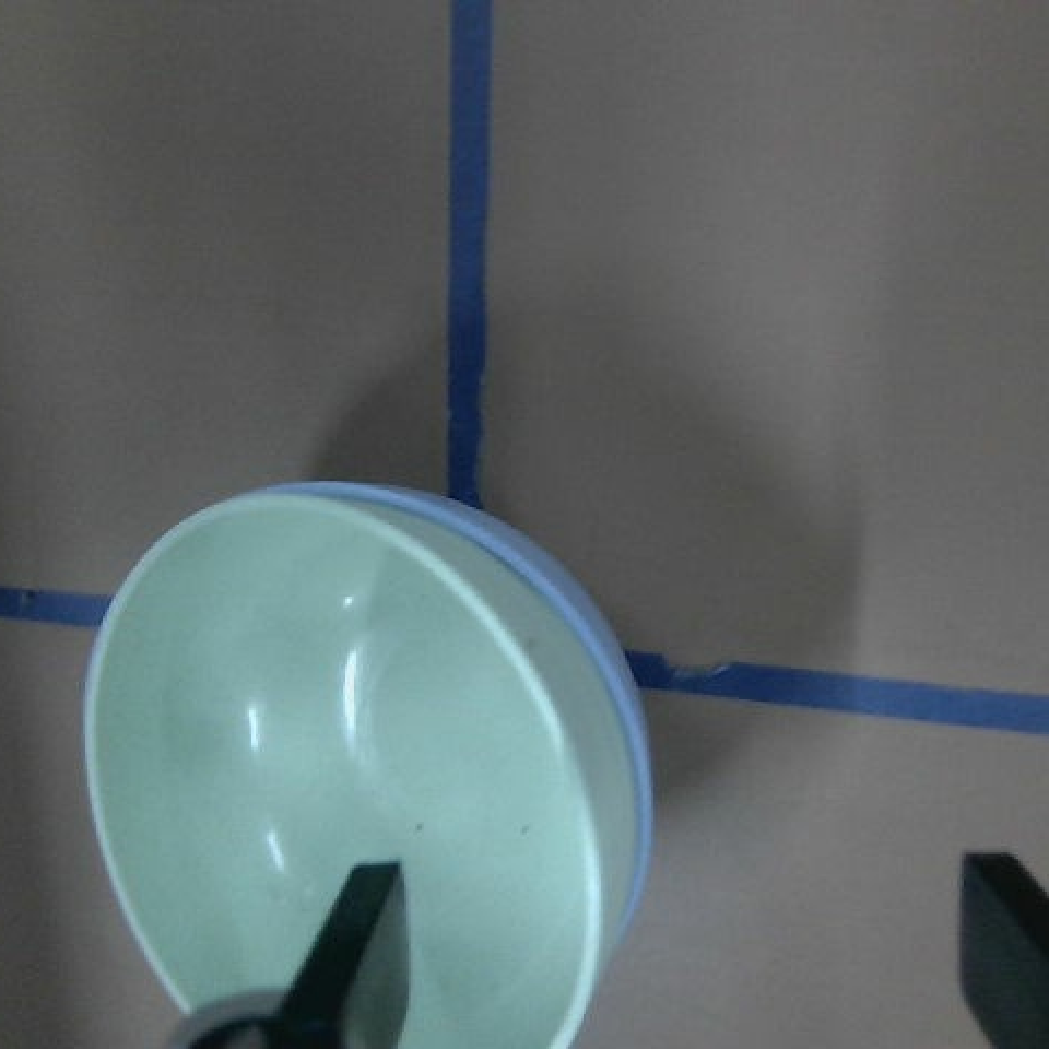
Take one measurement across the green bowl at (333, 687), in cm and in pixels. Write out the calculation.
Real size: about 13.1 cm
Edge pixels: (85, 719), (647, 821)
Apparent size = sqrt((647 - 85)^2 + (821 - 719)^2) = 571 px
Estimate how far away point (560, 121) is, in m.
0.233
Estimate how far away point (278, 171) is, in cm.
25.2
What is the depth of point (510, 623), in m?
0.192
